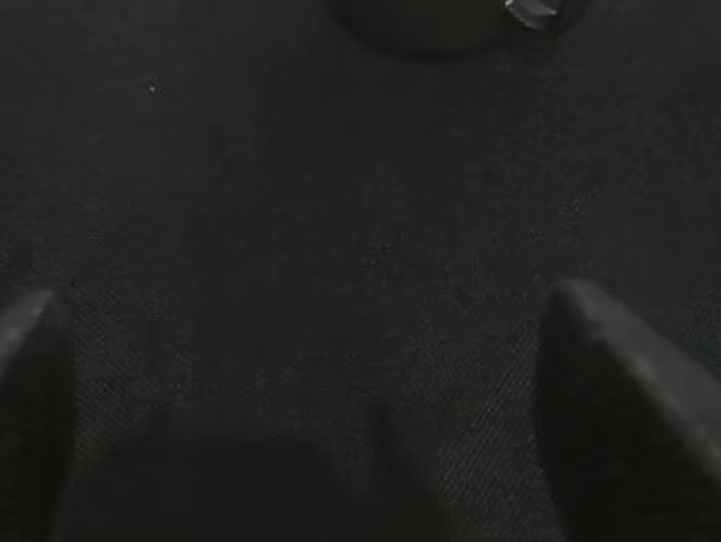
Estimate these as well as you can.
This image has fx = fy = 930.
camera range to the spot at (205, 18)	14.0 in
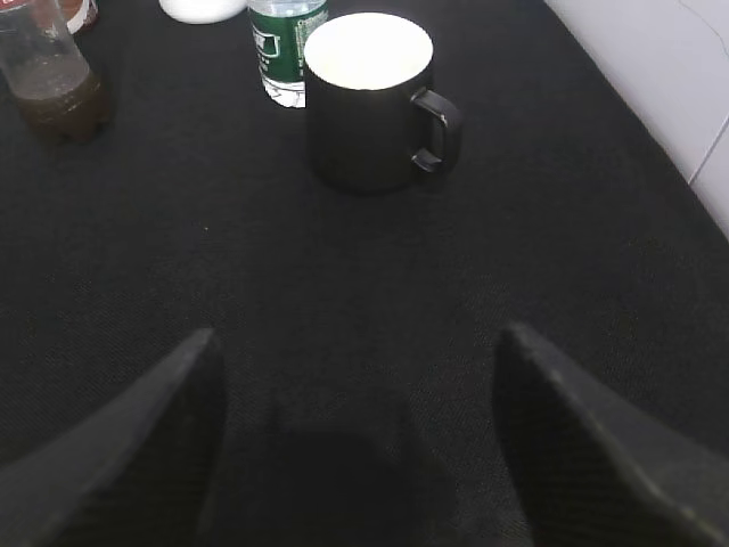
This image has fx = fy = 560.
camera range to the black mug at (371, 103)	12.1 in
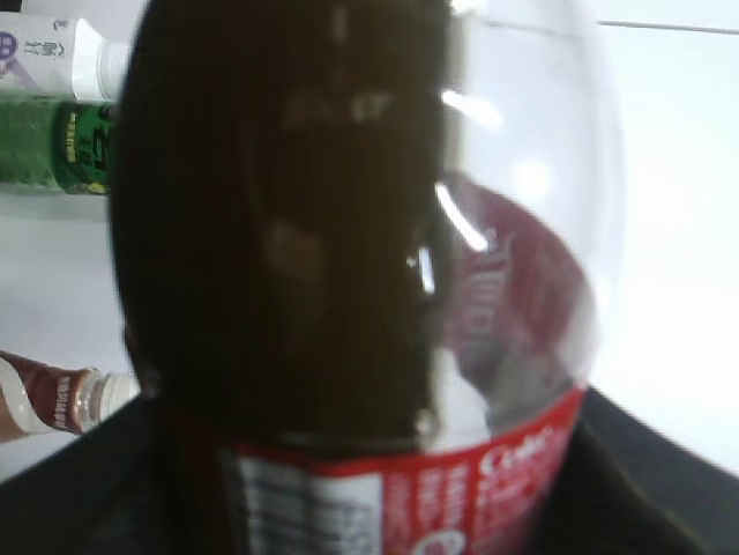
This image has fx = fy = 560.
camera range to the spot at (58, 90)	15.6 in
